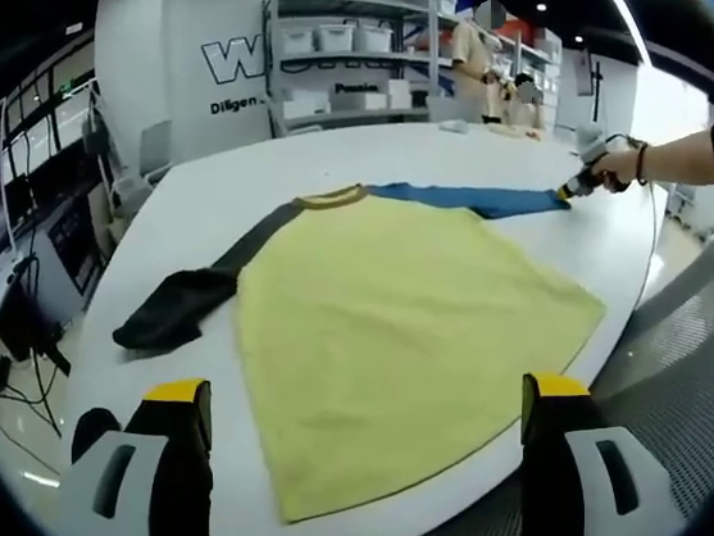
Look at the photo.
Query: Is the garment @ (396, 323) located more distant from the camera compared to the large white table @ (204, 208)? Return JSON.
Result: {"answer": false}
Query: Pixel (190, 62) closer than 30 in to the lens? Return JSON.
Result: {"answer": false}
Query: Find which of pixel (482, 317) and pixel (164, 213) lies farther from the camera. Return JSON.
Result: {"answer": "pixel (164, 213)"}
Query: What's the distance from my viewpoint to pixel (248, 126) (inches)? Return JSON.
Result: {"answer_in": 86.2}
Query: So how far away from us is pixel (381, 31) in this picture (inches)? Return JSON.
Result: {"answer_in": 65.3}
